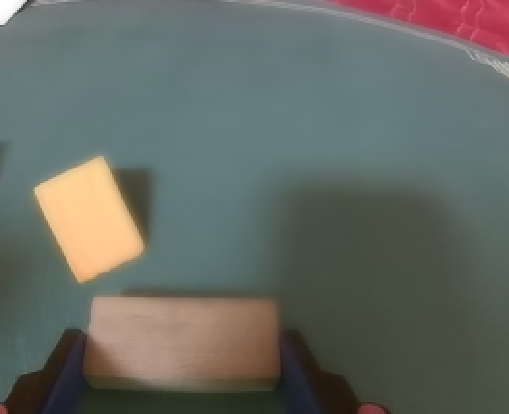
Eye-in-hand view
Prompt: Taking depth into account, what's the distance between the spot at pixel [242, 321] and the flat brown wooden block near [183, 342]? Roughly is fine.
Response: 20 millimeters.

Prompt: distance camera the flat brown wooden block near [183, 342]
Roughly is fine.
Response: 111 millimeters.

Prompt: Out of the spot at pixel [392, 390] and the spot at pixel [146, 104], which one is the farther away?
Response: The spot at pixel [146, 104].

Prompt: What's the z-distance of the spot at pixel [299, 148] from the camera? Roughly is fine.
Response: 208 millimeters.

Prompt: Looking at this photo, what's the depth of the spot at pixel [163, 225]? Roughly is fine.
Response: 161 millimeters.

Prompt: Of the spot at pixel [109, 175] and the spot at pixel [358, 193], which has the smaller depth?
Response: The spot at pixel [109, 175].

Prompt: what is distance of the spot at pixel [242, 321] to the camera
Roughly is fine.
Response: 118 millimeters.

